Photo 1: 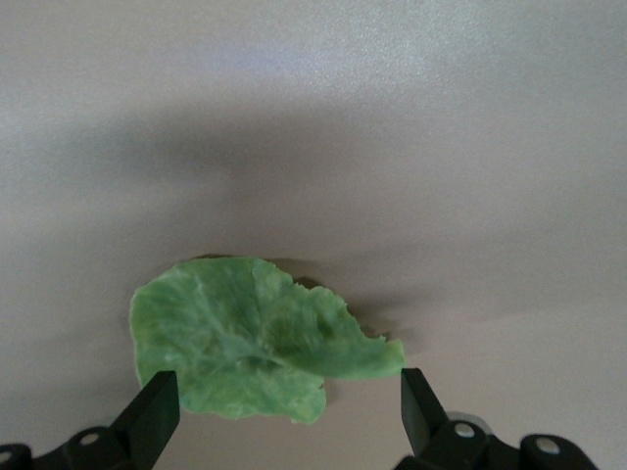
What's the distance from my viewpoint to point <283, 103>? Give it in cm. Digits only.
16.6
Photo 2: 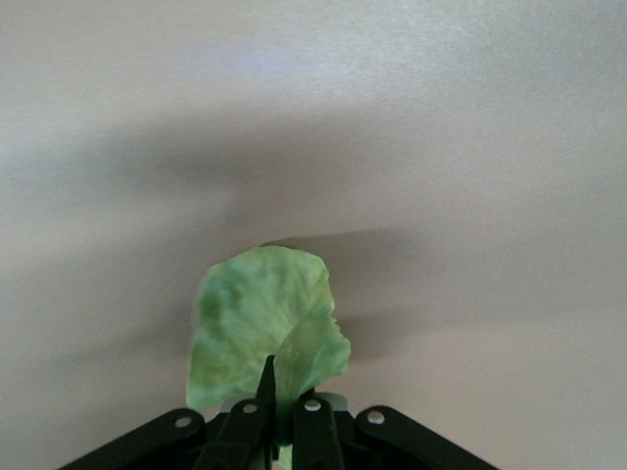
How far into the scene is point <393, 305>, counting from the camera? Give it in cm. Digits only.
18.7
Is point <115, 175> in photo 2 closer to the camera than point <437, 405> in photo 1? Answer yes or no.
no
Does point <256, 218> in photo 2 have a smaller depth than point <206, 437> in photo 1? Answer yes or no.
yes
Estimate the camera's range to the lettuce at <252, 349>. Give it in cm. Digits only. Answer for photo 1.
20.5
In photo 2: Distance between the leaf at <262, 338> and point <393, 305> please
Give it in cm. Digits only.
6.6
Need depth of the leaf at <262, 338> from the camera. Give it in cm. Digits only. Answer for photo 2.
16.7
